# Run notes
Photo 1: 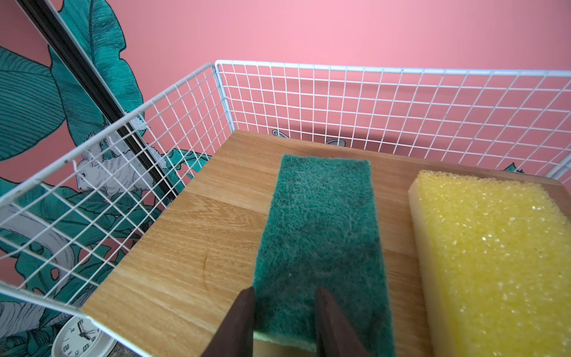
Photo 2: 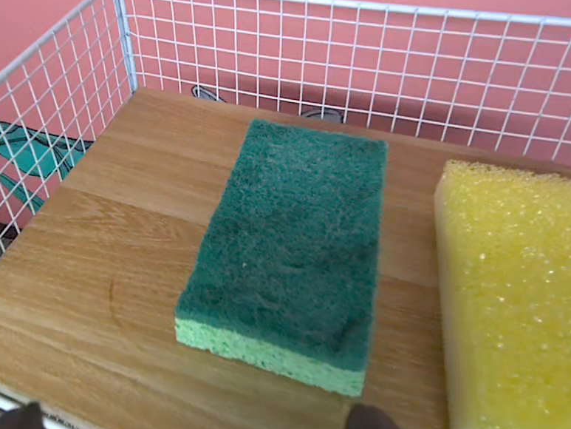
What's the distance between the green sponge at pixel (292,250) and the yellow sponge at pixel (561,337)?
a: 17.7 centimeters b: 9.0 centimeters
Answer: b
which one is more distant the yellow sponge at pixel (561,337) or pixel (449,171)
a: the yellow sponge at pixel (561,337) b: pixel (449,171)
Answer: b
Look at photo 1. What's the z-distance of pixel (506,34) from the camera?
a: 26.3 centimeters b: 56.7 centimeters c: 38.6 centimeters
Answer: a
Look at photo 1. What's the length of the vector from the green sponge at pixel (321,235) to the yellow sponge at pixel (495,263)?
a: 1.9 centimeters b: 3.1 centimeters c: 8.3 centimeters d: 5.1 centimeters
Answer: c
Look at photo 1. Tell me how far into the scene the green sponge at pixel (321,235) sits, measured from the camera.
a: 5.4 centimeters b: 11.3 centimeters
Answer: b
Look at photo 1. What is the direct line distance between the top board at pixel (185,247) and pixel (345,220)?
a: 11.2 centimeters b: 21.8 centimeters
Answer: a
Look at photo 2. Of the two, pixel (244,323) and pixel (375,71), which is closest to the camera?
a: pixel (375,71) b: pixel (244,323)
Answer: b
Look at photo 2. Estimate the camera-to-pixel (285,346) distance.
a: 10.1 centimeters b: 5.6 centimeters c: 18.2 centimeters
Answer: c
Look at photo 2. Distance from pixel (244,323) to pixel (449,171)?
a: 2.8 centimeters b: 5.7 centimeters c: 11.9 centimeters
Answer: c
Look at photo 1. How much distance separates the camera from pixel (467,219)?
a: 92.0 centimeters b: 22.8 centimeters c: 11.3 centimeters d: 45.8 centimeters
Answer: c
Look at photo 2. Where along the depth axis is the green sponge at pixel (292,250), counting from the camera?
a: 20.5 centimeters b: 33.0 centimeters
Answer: a
